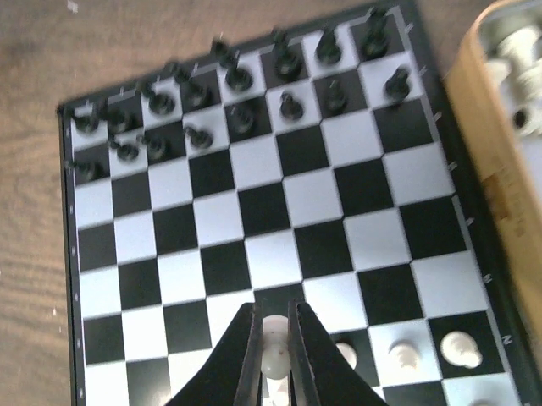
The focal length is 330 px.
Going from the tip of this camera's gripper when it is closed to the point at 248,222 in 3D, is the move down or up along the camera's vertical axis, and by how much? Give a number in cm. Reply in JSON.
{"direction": "up", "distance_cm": 2.2}

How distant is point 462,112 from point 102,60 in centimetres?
28.6

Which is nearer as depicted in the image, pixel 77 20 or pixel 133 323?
pixel 133 323

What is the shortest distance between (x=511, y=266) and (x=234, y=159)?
17.2 centimetres

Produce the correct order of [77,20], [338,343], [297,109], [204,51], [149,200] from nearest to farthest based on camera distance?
[338,343]
[297,109]
[149,200]
[204,51]
[77,20]

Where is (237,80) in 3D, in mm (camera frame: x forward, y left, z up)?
(224, 22, 83)

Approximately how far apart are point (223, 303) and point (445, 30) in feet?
0.762

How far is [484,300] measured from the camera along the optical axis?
6.92 inches

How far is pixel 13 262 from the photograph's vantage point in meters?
0.272

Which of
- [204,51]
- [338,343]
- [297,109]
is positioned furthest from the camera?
[204,51]

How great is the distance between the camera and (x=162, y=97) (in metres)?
0.232

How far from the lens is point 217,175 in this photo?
22.4 centimetres

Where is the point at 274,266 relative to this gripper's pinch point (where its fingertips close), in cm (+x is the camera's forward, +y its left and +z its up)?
(10.9, -0.2, -0.5)

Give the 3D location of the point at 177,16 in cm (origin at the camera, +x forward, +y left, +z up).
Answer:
(27.7, 7.8, 15.8)

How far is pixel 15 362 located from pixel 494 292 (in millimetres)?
337

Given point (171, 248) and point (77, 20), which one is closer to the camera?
point (171, 248)

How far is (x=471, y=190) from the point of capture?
0.187 meters

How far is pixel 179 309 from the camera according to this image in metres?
0.214

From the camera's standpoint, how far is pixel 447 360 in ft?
0.573

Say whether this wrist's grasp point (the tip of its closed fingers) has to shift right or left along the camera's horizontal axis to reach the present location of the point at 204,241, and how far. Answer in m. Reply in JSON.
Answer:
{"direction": "left", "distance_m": 0.044}

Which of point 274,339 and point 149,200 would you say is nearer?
point 274,339

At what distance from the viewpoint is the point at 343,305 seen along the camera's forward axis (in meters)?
0.191

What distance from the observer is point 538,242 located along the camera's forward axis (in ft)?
0.477

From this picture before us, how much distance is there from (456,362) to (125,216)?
0.730 ft

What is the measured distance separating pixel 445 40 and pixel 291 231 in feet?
0.541

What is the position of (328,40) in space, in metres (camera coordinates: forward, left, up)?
(0.203, -0.036, 0.101)

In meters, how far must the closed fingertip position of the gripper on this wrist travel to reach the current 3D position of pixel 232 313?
0.118
